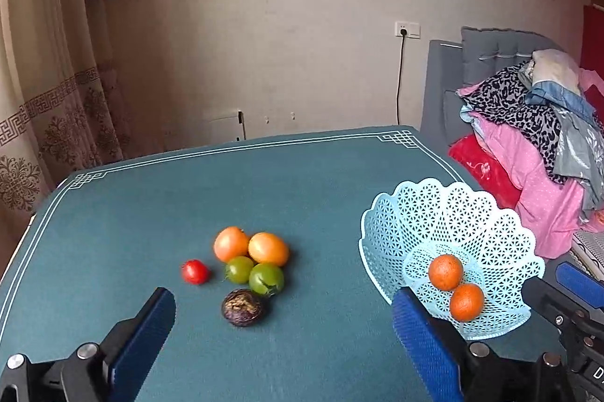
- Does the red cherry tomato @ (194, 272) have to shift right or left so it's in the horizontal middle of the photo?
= right
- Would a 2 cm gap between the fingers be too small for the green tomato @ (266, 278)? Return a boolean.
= true
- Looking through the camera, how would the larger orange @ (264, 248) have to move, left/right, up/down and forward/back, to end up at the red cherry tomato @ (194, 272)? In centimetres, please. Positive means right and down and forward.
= -7.4, 2.5, -0.5
